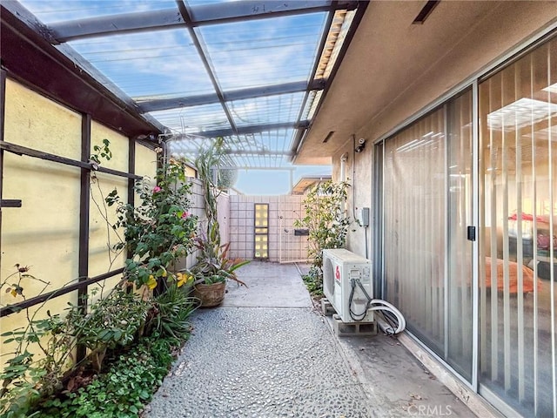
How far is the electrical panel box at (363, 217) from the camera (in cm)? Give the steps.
Edge pixels: (364, 207), (363, 227)
Actual size ≈ 29.0 cm
Size in pixels = sqrt((364 - 363)^2 + (227 - 207)^2) = 20 px
Focal length ≈ 240 px
Distance = focal length * actual size / size in pixels = 240 * 29.0 / 20 = 348.0 cm
